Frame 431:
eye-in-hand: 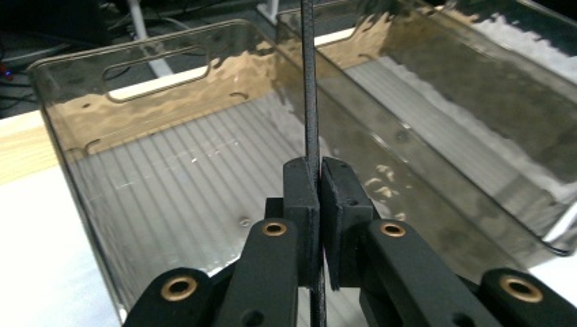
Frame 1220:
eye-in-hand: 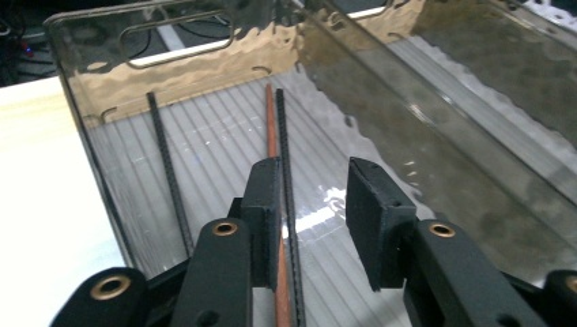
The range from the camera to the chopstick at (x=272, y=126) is 23.9 centimeters.
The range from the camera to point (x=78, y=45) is 18.5 centimeters.
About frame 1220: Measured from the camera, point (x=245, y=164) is 21.7 centimeters away.
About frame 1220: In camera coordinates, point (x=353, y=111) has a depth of 20.5 centimeters.
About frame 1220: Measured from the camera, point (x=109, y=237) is 17.5 centimeters away.
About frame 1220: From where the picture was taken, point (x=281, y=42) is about 25.0 centimeters away.
